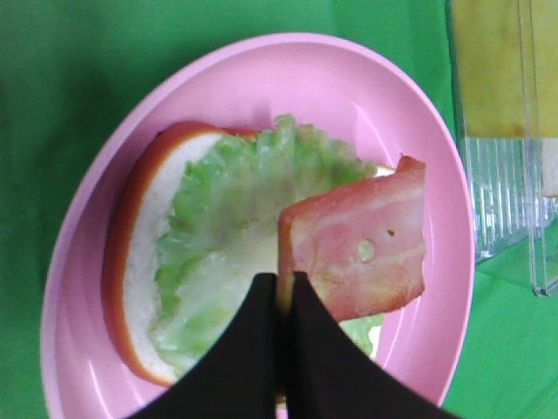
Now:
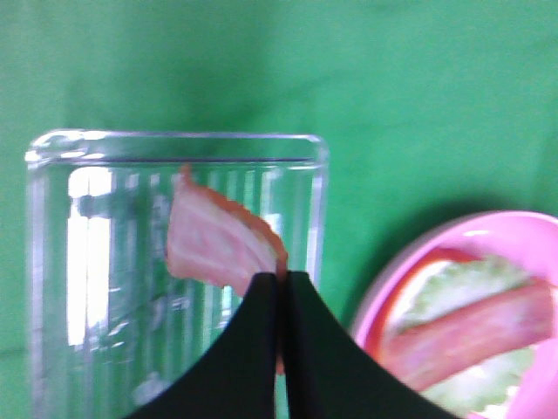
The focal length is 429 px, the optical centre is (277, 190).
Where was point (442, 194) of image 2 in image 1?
[196, 34]
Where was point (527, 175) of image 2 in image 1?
[325, 14]
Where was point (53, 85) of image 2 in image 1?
out of view
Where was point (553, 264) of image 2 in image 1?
[380, 142]
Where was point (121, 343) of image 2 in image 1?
out of view
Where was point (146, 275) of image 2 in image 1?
out of view
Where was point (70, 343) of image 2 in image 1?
out of view
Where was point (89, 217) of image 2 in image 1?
out of view
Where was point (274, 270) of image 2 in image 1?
moved
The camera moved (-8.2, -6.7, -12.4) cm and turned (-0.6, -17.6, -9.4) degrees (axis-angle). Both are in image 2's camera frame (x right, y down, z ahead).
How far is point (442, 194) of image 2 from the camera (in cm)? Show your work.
Same point in image 1: (196, 34)
Lens distortion: small
Without the rotation = (196, 34) rotated by (0.6, 17.6, 9.4) degrees = (355, 29)
Disparity in y = 29 − 194 = -165 px
Pixels from centre = 29 − 190 = -161 px
Depth = (focal length × move down − pixels from centre × move ahead) ÷ disparity = (429 × (-6.7) − (-161) × (-12.4)) ÷ (-165) = (-2874.3 − 1996.4) ÷ (-165) = -4870.7 ÷ (-165) = 29.5 cm
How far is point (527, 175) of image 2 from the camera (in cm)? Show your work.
Same point in image 1: (325, 14)
Lens distortion: small
Without the rotation = (325, 14) rotated by (0.6, 17.6, 9.4) degrees = (501, 14)
Disparity in y = 14 − 175 = -161 px
Pixels from centre = 14 − 190 = -176 px
Depth = (focal length × move down − pixels from centre × move ahead) ÷ disparity = (429 × (-6.7) − (-176) × (-12.4)) ÷ (-161) = (-2874.3 − 2182.4) ÷ (-161) = -5056.7 ÷ (-161) = 31.4 cm
